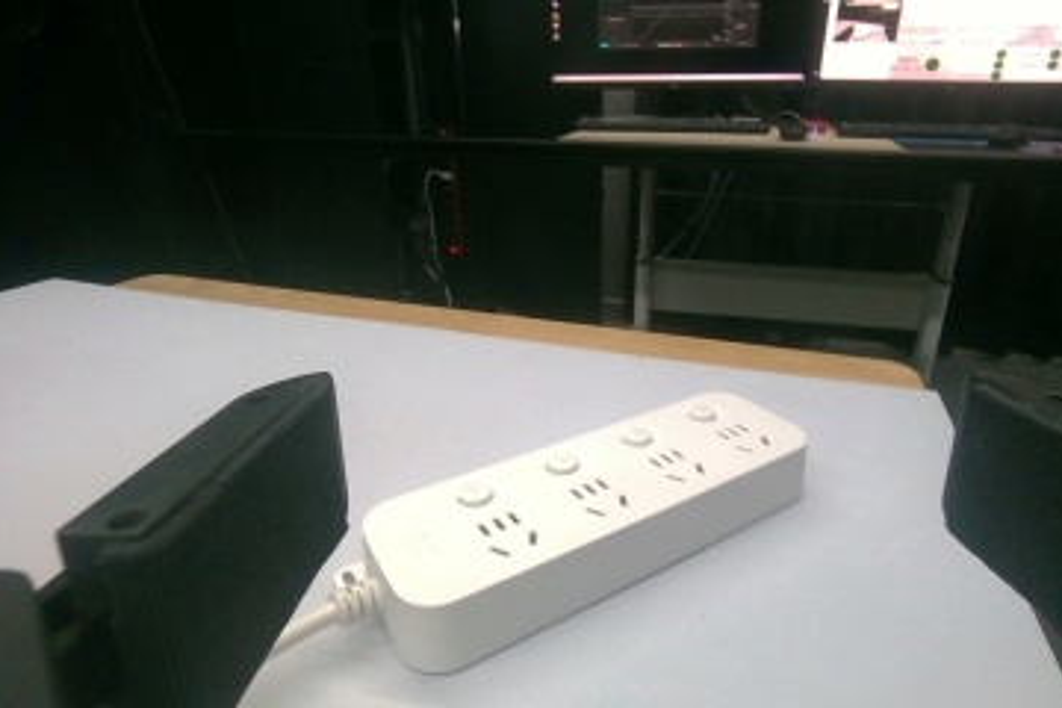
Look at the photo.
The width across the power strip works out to 7 centimeters.
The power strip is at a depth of 24 centimeters.
